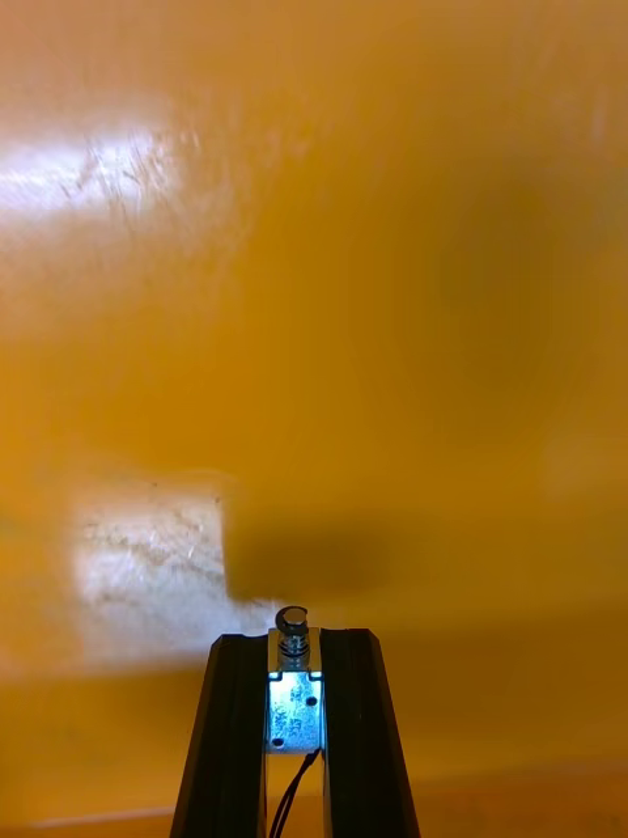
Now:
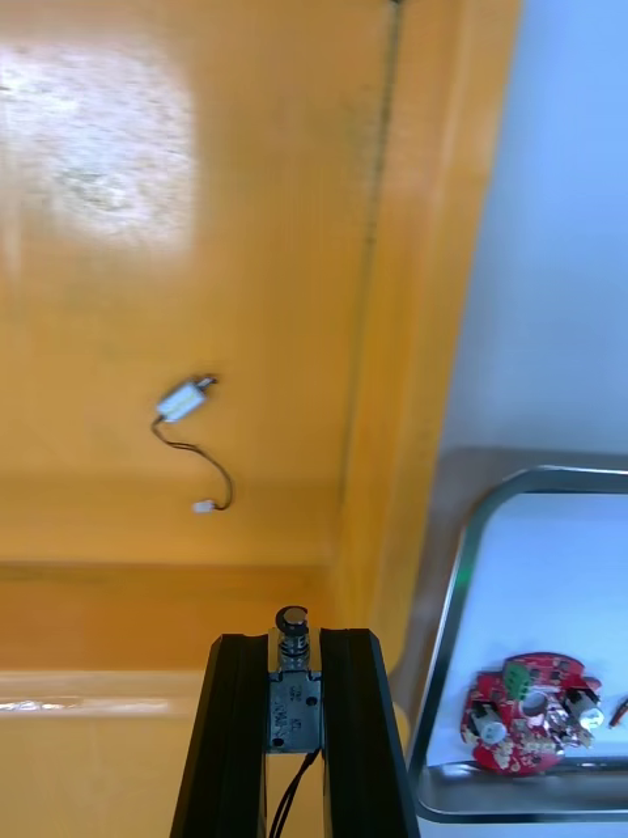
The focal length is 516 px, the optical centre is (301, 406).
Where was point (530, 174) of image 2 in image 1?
out of view
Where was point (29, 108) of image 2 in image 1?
out of view
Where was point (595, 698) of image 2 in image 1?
out of view
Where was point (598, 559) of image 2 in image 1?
out of view
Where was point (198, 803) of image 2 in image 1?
on the gripper
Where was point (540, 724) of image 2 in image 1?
out of view
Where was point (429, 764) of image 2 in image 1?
out of view
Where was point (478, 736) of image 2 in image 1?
out of view
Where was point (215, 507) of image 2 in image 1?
out of view
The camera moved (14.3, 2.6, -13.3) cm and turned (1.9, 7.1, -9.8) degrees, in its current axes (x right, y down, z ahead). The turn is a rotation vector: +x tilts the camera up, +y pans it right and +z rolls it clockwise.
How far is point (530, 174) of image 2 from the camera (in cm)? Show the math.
In image 1: out of view, so can't triangulate
Estimated depth ≈ 22.3 cm
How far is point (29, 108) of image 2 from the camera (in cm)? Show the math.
In image 1: out of view, so can't triangulate
Estimated depth ≈ 19.8 cm
